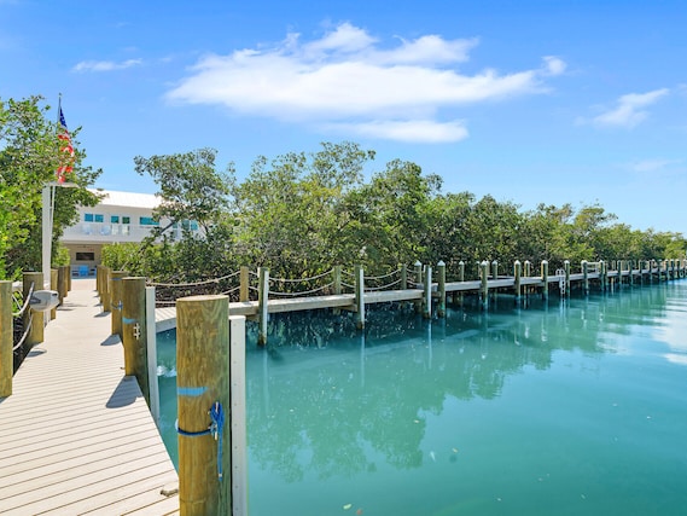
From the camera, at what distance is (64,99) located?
12.2 m

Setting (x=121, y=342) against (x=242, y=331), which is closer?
(x=242, y=331)

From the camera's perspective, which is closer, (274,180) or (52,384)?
(52,384)

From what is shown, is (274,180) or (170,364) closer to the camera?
(170,364)

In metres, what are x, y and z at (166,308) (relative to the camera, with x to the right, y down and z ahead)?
(-4.46, 1.28, 11.46)

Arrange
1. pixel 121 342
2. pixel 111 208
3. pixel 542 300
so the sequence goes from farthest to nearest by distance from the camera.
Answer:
pixel 111 208 → pixel 542 300 → pixel 121 342

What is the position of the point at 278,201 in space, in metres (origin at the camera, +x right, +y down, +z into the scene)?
(-2.29, -2.00, 15.93)

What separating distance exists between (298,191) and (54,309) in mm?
8393

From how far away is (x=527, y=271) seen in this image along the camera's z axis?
24.9 metres

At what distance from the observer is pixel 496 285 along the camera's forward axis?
823 inches

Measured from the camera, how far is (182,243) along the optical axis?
15414 mm

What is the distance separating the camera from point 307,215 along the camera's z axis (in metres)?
16.1

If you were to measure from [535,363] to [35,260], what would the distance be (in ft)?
50.2

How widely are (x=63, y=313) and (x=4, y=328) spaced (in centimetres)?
739

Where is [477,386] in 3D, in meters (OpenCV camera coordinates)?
(2.70, 2.57, 8.95)

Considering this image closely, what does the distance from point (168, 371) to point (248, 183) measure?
27.8ft

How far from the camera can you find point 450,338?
13700 millimetres

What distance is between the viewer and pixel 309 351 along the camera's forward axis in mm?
12160

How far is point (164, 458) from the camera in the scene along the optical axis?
3678 millimetres

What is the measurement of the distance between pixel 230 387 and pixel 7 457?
217 cm

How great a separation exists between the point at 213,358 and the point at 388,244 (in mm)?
14688

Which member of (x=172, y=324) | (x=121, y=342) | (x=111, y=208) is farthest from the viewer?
(x=111, y=208)

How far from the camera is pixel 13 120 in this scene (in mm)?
10300
